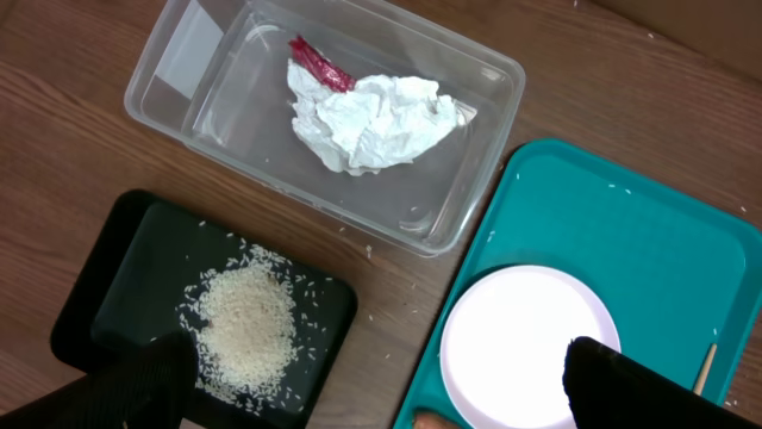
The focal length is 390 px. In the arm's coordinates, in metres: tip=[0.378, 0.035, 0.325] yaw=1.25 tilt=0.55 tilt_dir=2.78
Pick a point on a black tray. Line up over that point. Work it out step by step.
Black tray: pixel (155, 249)
Going straight down, the gripper lands at: (372, 273)
Error right in the picture ≈ -0.238 m
Error up in the picture ≈ 0.022 m
Picture right, in the arm's axes = (cos(yaw), sin(yaw)) = (cos(1.25), sin(1.25)) = (0.315, 0.949)
Picture up, in the arm's axes = (-sin(yaw), cos(yaw)) = (-0.949, 0.315)
Move = error right × picture right + error up × picture up = -0.238 × (0.315, 0.949) + 0.022 × (-0.949, 0.315) = (-0.096, -0.219) m
New position = tip + move = (0.378, 0.035) + (-0.096, -0.219) = (0.282, -0.184) m
Length of the move = √((-0.096)² + (-0.219)²) = 0.239 m
Lined up already (within 0.02 m)? 0.239 ≥ 0.02, so no
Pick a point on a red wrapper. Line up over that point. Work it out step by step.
Red wrapper: pixel (329, 75)
Going straight down, the gripper lands at: (372, 273)
Error right in the picture ≈ -0.046 m
Error up in the picture ≈ 0.200 m
Picture right, in the arm's axes = (cos(yaw), sin(yaw)) = (cos(1.25), sin(1.25)) = (0.315, 0.949)
Picture up, in the arm's axes = (-sin(yaw), cos(yaw)) = (-0.949, 0.315)
Move = error right × picture right + error up × picture up = -0.046 × (0.315, 0.949) + 0.200 × (-0.949, 0.315) = (-0.204, 0.019) m
New position = tip + move = (0.378, 0.035) + (-0.204, 0.019) = (0.174, 0.054) m
Length of the move = √((-0.204)² + 0.019²) = 0.205 m
Lined up already (within 0.02 m)? 0.205 ≥ 0.02, so no
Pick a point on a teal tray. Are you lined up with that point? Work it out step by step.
Teal tray: pixel (584, 218)
Going straight down, the gripper lands at: (372, 273)
Error right in the picture ≈ 0.233 m
Error up in the picture ≈ 0.063 m
Picture right, in the arm's axes = (cos(yaw), sin(yaw)) = (cos(1.25), sin(1.25)) = (0.315, 0.949)
Picture up, in the arm's axes = (-sin(yaw), cos(yaw)) = (-0.949, 0.315)
Move = error right × picture right + error up × picture up = 0.233 × (0.315, 0.949) + 0.063 × (-0.949, 0.315) = (0.014, 0.241) m
New position = tip + move = (0.378, 0.035) + (0.014, 0.241) = (0.392, 0.276) m
Length of the move = √(0.014² + 0.241²) = 0.241 m
Lined up (within 0.02 m)? 0.241 ≥ 0.02, so no
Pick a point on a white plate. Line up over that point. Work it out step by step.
White plate: pixel (528, 309)
Going straight down, the gripper lands at: (372, 273)
Error right in the picture ≈ 0.169 m
Error up in the picture ≈ -0.037 m
Picture right, in the arm's axes = (cos(yaw), sin(yaw)) = (cos(1.25), sin(1.25)) = (0.315, 0.949)
Picture up, in the arm's axes = (-sin(yaw), cos(yaw)) = (-0.949, 0.315)
Move = error right × picture right + error up × picture up = 0.169 × (0.315, 0.949) + (-0.037) × (-0.949, 0.315) = (0.088, 0.149) m
New position = tip + move = (0.378, 0.035) + (0.088, 0.149) = (0.466, 0.184) m
Length of the move = √(0.088² + 0.149²) = 0.173 m
Lined up already (within 0.02 m)? 0.173 ≥ 0.02, so no
